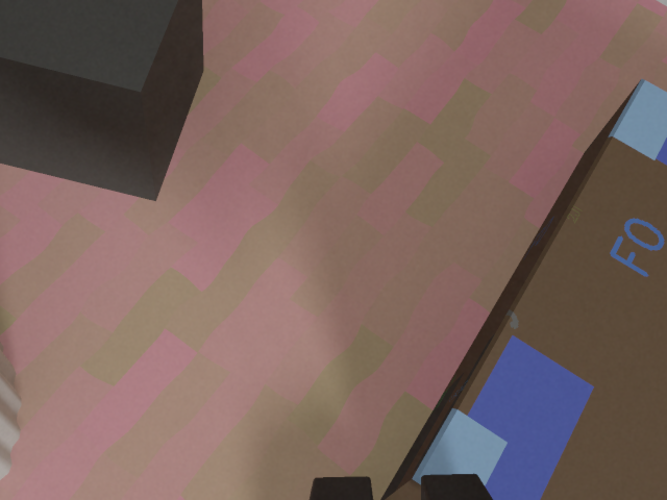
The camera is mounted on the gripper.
Question: How far would I have to move to get from the cube near <75, 83> to the box near <625, 329> in a straight line? [m] Return JSON.
Answer: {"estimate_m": 0.116}

Question: What distance is the box near <625, 329> from the camera at? [m] Return JSON.
Answer: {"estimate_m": 0.144}

Question: If you stretched a string from the spot at <420, 411> straight to the spot at <306, 335>, how long would it be? [m] Return JSON.
Answer: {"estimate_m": 0.030}

Question: how far away is the cube near <75, 83> from the camera in this shot
[m] Return JSON.
Answer: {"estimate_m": 0.145}

Question: Answer this for the image: the spot at <511, 47> closer to the camera than the spot at <242, 197>? Return JSON.
Answer: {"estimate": false}

Question: Check whether the distance from the camera to the spot at <466, 185> exceeds 0.41 m. Return JSON.
Answer: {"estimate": false}

Question: Distance of the spot at <398, 413> from the lens? [m] Return JSON.
Answer: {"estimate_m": 0.165}

